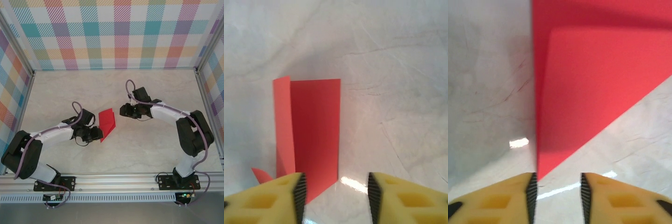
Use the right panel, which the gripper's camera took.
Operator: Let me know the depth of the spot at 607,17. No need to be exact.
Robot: I'd estimate 11 centimetres.
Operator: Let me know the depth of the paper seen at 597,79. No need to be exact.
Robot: I'd estimate 12 centimetres.
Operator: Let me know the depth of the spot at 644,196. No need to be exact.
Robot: I'd estimate 7 centimetres.
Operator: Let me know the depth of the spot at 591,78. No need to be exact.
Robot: I'd estimate 12 centimetres.
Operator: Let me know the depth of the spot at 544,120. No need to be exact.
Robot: I'd estimate 11 centimetres.
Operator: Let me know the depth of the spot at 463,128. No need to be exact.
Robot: I'd estimate 9 centimetres.
